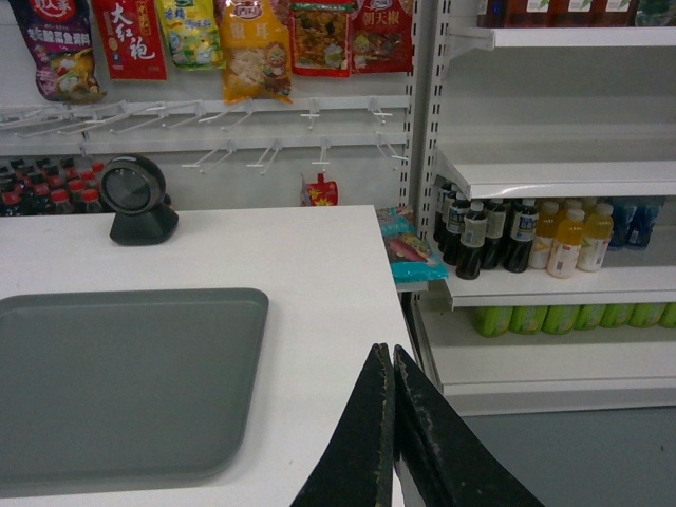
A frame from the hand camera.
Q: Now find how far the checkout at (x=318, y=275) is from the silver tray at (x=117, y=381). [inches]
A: approximately 10.7 inches
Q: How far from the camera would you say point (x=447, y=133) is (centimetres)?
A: approximately 117.9 centimetres
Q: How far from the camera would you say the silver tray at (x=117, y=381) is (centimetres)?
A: approximately 41.5 centimetres
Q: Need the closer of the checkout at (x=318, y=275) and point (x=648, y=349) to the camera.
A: the checkout at (x=318, y=275)
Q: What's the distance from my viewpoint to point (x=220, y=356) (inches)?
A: approximately 17.4 inches
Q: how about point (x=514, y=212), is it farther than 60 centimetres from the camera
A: yes
